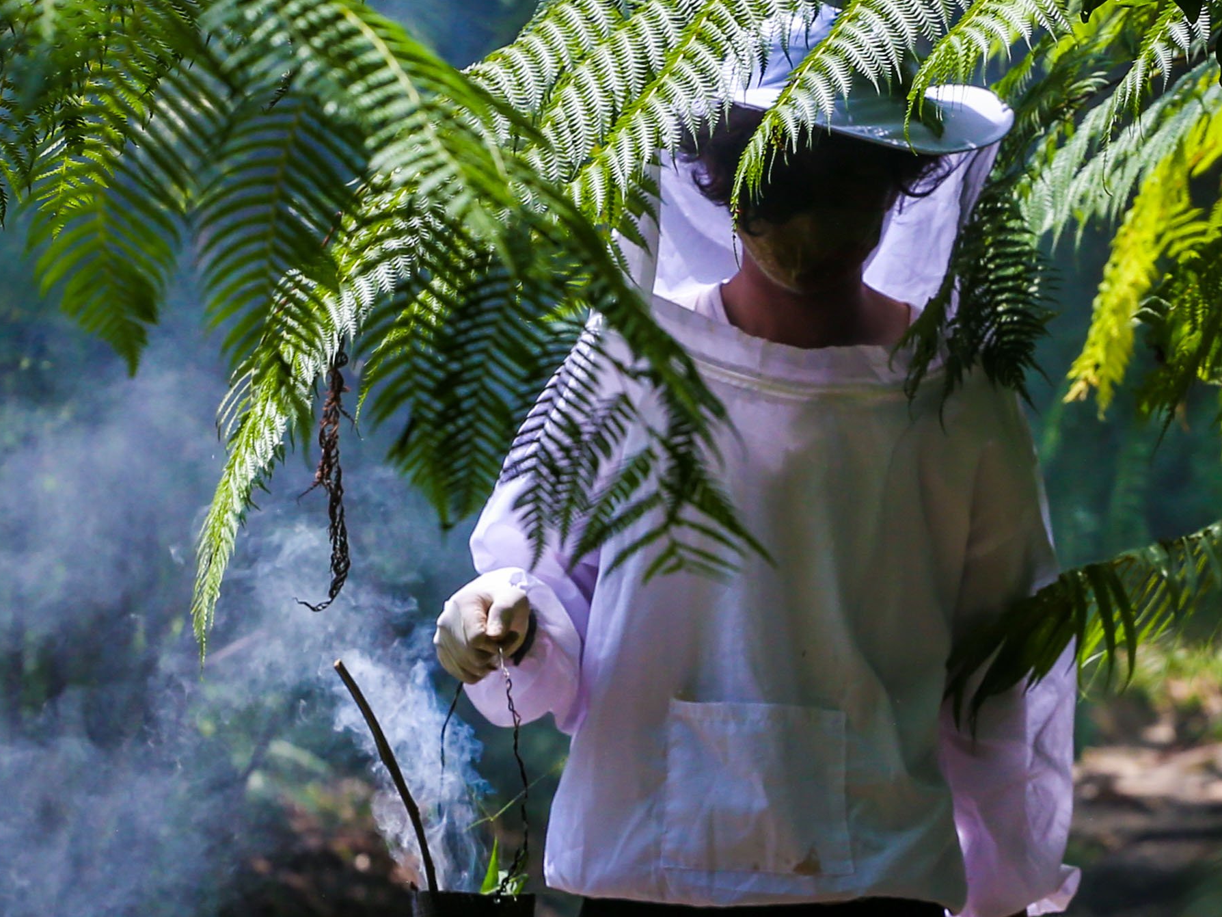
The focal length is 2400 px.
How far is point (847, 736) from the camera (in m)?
2.337
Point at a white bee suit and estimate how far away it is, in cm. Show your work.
Location: (808, 643)
Endpoints: (769, 896), (899, 208)
Apparent size = sqrt((899 - 769)**2 + (896 - 208)**2) = 700 px
Physical size ~ 68.8 cm
Depth = focal length * physical size / apparent size = 2400 * 68.8 / 700 = 235.9 cm
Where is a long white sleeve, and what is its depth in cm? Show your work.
Location: (1022, 717)
Endpoints: (1007, 396), (1016, 911)
Apparent size = sqrt((1016 - 1007)**2 + (911 - 396)**2) = 515 px
Physical size ~ 52.9 cm
Depth = focal length * physical size / apparent size = 2400 * 52.9 / 515 = 246.5 cm
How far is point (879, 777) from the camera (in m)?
2.331
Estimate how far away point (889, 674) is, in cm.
241.4
